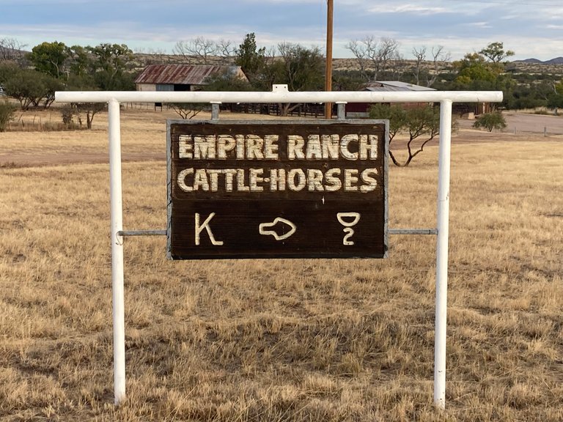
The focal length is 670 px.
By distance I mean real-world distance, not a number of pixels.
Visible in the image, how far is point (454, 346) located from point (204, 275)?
3761 millimetres

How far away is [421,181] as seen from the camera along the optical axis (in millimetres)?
19969

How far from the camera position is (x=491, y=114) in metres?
53.2

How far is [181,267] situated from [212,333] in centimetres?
296

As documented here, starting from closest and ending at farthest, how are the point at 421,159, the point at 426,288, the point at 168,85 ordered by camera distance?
the point at 426,288, the point at 421,159, the point at 168,85

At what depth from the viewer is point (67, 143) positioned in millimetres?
33000

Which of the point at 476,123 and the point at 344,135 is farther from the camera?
the point at 476,123

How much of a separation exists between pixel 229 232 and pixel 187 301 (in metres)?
2.96

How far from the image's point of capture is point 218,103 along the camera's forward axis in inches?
159

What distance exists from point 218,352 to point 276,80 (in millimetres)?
63942

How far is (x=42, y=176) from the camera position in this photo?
19.5 metres

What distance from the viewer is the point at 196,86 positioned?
7388 cm

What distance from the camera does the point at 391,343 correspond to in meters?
5.43

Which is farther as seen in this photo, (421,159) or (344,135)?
(421,159)

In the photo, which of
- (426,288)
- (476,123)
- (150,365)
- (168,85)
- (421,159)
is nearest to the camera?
(150,365)

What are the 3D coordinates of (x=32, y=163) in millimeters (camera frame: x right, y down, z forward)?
(-8746, -1662, 23547)

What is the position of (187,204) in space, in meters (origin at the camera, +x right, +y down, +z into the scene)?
(-0.57, -0.04, 4.02)

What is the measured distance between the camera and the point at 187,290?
291 inches

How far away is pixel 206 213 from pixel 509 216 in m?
10.1

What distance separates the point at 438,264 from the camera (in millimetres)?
4125

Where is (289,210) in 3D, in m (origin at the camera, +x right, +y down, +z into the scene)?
(0.05, 0.00, 4.05)

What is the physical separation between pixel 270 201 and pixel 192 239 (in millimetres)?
525

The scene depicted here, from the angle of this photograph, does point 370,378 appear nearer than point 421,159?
Yes
